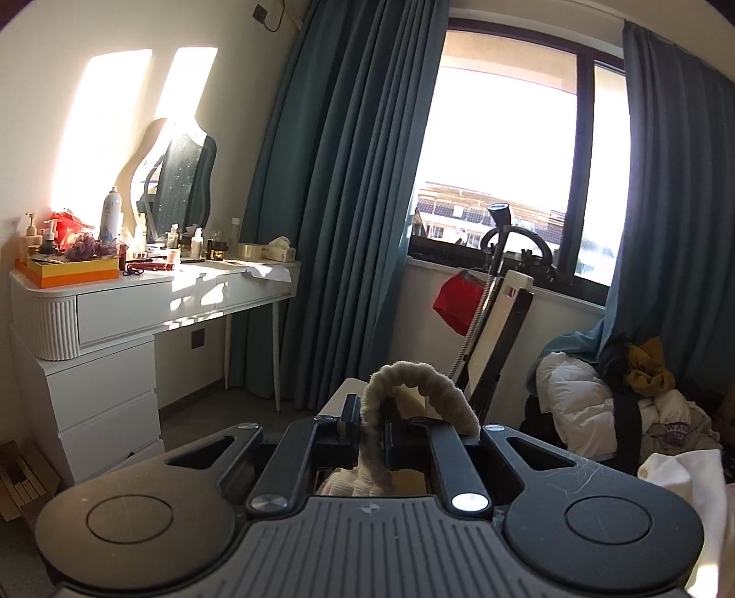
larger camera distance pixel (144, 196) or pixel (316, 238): pixel (316, 238)
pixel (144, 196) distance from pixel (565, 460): 135.6 cm
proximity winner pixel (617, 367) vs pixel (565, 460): pixel (565, 460)
